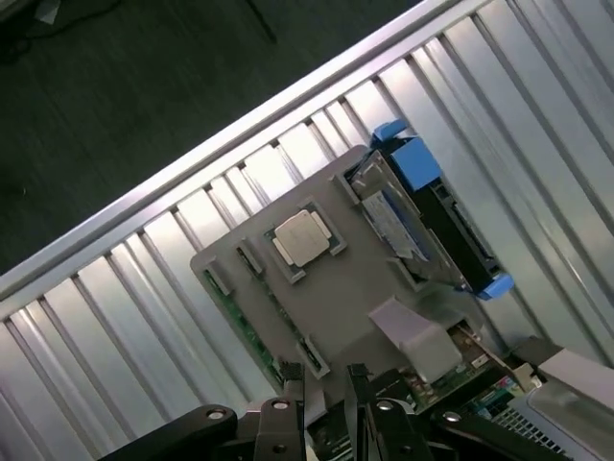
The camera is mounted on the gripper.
How long would a straight line from the spot at (115, 22) to the ram at (244, 332) be (millimetres)? Spell it out.
one thousand three hundred twelve millimetres

what depth is the holder at (356, 316) at
(in millimetres) Spell it out.
three hundred sixty-six millimetres

How far is the holder at (356, 316) from the spot at (272, 138) (millimetres)? Spell it out.
one hundred ninety-two millimetres

How far from the chip at (302, 238) is the table at (124, 316) (millimetres)? Spell it out.
one hundred ninety-four millimetres

How do the hard drive at (392, 216) and the chip at (302, 238) compare, which is closer to the camera?
the hard drive

